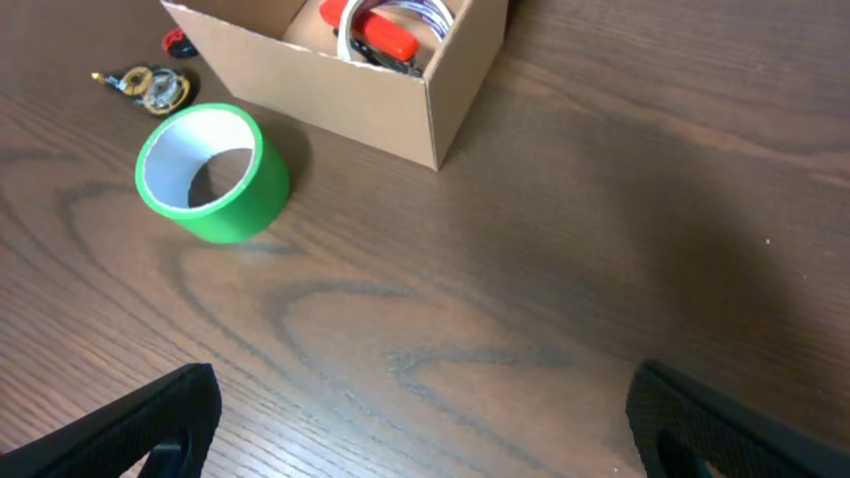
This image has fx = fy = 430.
Operator: Would the green tape roll be too far for the gripper if its fingertips can move just 39 centimeters? Return a boolean.
Robot: false
Operator: Toward the green tape roll: must the red box cutter shift left or right in the frame?
Robot: left
Operator: In the wrist camera image, which vertical direction is the green tape roll from the red box cutter? Reply with down or up.
Robot: down
